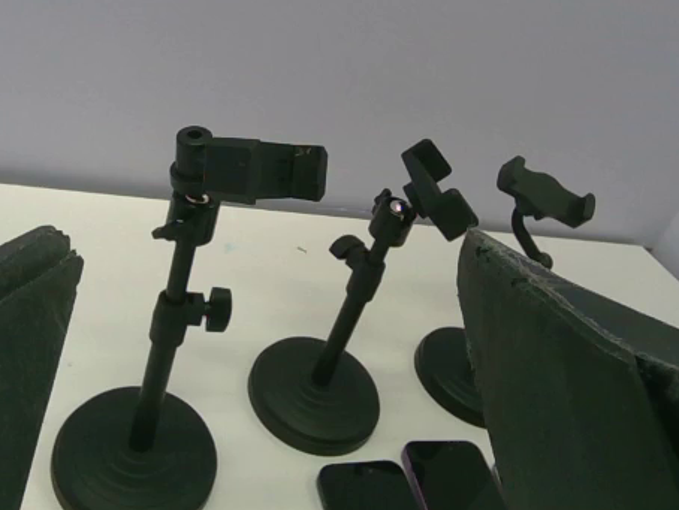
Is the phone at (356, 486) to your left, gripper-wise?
No
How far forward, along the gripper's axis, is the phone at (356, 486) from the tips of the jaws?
4 cm
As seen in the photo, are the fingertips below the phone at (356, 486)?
No
